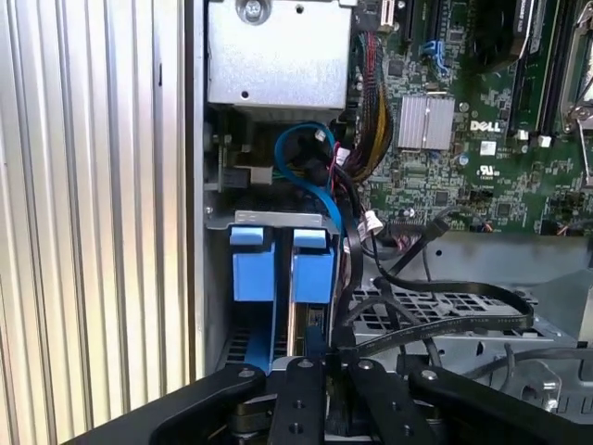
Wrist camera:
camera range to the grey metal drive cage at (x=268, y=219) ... 7 in
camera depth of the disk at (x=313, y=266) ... 7 in
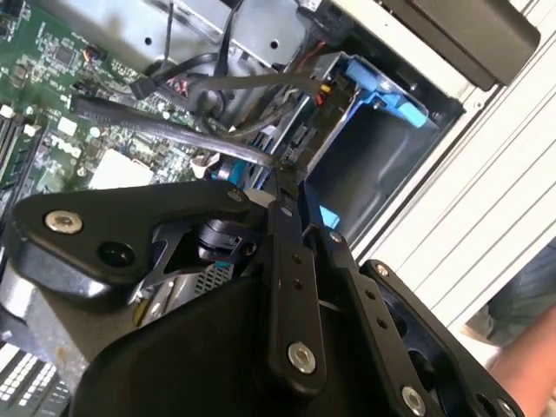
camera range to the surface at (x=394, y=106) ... 8 in
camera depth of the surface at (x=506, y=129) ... 14 in
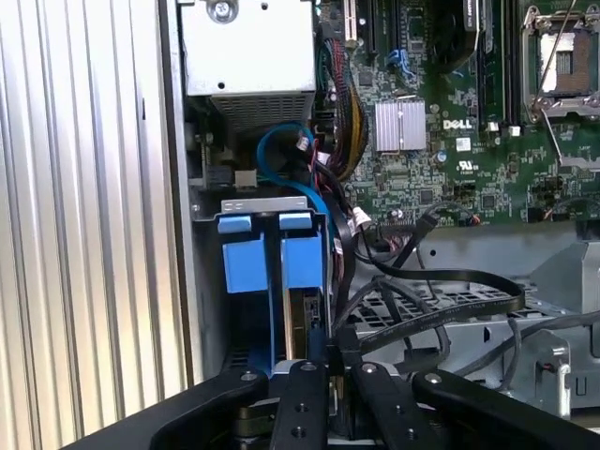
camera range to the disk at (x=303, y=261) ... 8 in
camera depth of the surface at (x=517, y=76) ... 13 in
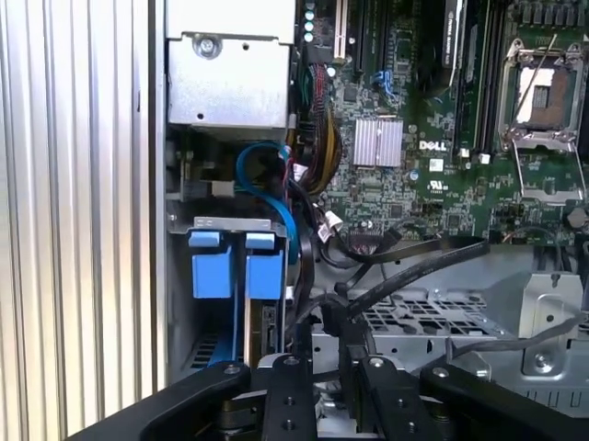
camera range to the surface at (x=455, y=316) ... 13 in
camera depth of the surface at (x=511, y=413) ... 3 in
